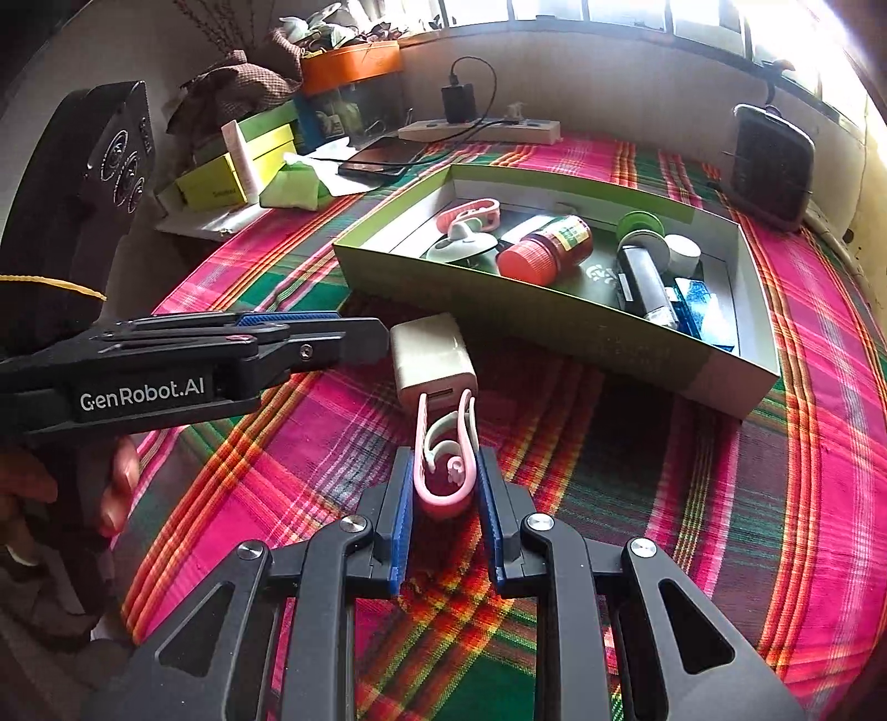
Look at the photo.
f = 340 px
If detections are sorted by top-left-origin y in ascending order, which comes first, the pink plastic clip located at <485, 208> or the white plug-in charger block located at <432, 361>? The pink plastic clip.
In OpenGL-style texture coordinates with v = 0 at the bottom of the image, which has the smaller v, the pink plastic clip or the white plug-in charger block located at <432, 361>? The white plug-in charger block.
